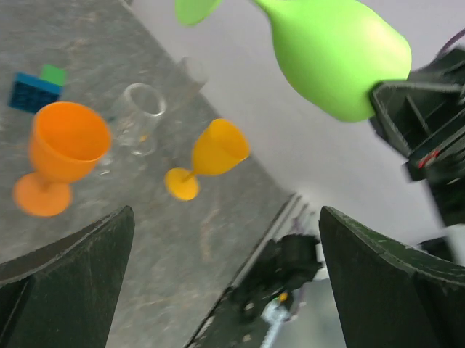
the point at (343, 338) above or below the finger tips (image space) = below
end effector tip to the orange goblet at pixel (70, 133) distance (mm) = 345
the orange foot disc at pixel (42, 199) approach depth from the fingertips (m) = 0.187
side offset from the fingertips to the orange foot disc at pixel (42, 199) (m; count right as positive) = -0.278
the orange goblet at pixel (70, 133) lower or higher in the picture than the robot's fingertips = higher
